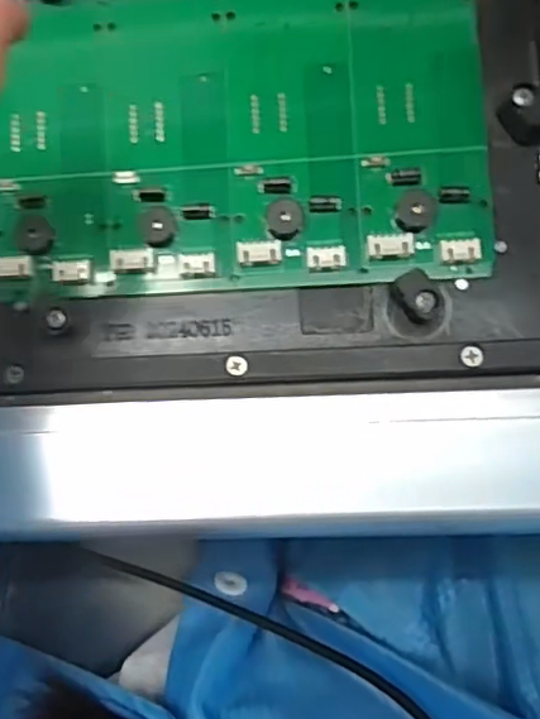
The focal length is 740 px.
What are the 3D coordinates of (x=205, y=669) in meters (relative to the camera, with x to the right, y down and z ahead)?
(-0.035, 0.161, 0.383)

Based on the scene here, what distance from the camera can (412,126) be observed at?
0.278 meters

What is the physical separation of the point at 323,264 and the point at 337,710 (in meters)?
0.238

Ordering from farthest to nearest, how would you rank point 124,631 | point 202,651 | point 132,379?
point 124,631 → point 202,651 → point 132,379

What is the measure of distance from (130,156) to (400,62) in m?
0.105

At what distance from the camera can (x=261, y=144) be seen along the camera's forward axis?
27.8 cm

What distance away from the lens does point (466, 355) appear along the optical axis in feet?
0.858

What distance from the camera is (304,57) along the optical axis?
282mm

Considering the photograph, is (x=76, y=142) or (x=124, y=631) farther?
(x=124, y=631)

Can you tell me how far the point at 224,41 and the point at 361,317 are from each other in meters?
0.117

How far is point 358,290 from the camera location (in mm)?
272

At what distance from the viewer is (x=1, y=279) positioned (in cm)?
26.6

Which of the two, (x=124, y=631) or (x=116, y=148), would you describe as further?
(x=124, y=631)

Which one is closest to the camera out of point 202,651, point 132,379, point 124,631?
point 132,379

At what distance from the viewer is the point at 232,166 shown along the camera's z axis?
27.6 cm

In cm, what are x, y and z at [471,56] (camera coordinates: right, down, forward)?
(7.1, -11.0, 28.4)

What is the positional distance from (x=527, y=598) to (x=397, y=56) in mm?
322

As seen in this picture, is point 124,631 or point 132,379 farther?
point 124,631

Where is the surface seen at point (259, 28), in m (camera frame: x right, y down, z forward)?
(-0.005, -0.125, 0.284)

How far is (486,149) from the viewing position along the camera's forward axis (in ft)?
0.911

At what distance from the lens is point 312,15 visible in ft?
0.936

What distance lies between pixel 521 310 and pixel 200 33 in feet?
0.512
